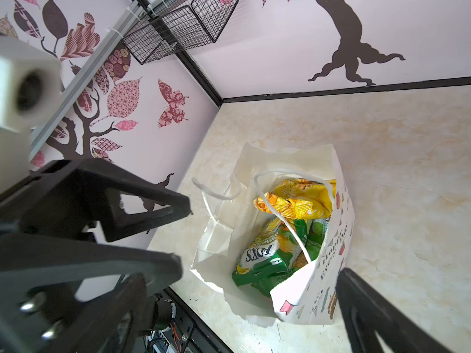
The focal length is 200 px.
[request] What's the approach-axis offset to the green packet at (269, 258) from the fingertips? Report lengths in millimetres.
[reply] Approximately 157mm
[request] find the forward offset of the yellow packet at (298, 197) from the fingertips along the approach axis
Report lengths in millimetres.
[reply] Approximately 219mm
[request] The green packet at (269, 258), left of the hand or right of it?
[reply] Right
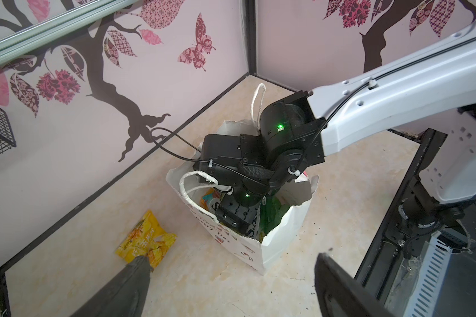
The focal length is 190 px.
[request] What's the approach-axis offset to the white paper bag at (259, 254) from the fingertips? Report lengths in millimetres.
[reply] Approximately 128mm
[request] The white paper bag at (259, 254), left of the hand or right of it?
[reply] Right
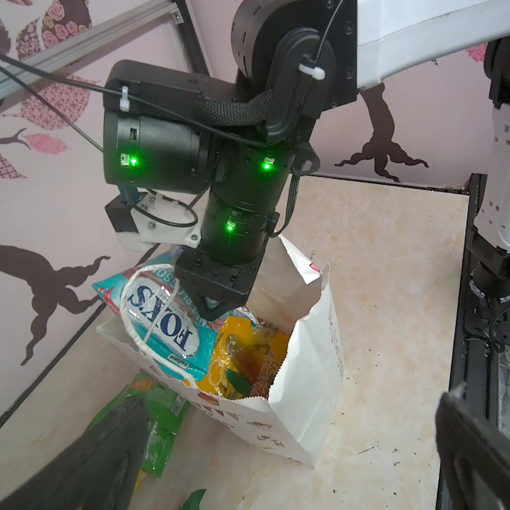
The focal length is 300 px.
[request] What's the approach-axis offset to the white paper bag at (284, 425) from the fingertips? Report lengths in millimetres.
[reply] Approximately 104mm
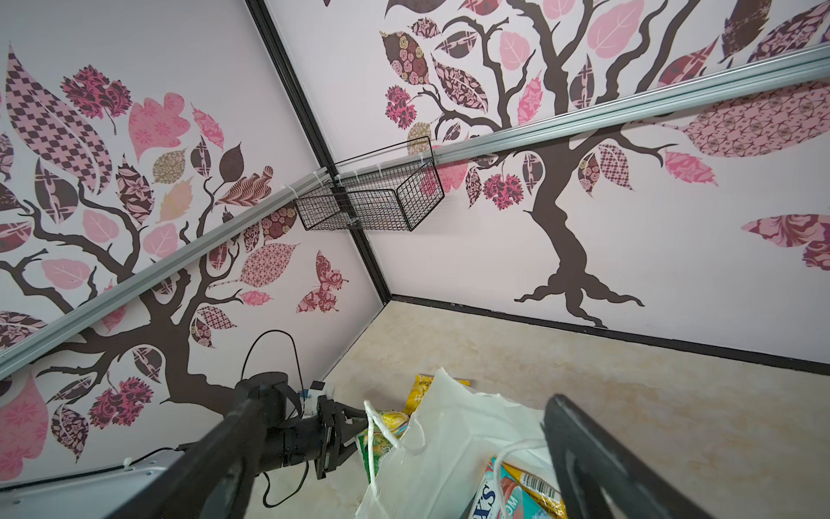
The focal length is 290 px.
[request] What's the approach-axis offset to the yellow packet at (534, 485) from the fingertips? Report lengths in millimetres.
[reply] Approximately 137mm
